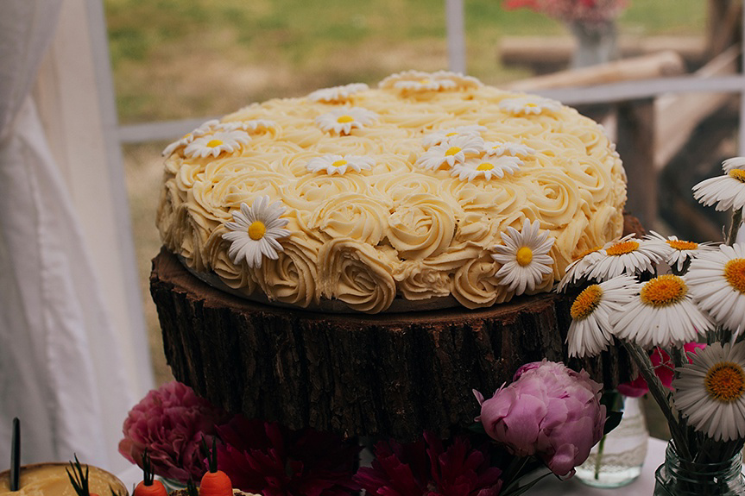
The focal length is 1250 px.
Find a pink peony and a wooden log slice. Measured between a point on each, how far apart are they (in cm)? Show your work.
Pink peony: at (547, 415), depth ≈ 93.0 cm
Wooden log slice: at (357, 356), depth ≈ 96.0 cm
Offset in the image plane ≈ 14.8 cm
Depth offset = 96.0 - 93.0 = 3.0 cm
Straight-line distance = √(offset in the image plane² + depth offset²) = √(14.8² + 3.0²) = 15.1 cm
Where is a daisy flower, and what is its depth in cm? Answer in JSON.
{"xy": [727, 391], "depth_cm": 87.0}
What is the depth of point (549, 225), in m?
0.991
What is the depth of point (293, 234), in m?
0.969
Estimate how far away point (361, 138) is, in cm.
110.0
